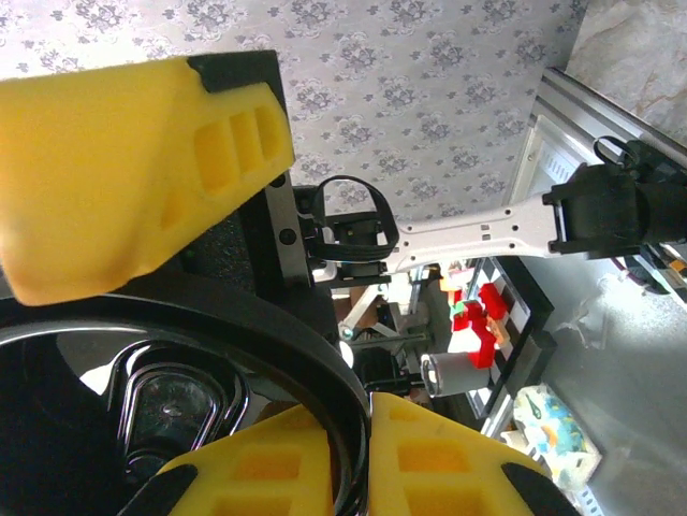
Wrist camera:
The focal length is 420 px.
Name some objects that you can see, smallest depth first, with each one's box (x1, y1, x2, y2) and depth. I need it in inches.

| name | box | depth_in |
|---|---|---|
| clear plastic bag | [554, 272, 646, 349] | 22.9 |
| red toy block | [479, 283, 508, 320] | 29.4 |
| red toy block | [468, 318, 496, 369] | 31.2 |
| red toy block | [464, 301, 484, 321] | 31.3 |
| red toy block | [452, 311, 470, 332] | 31.9 |
| gray cylinder | [420, 353, 489, 398] | 32.0 |

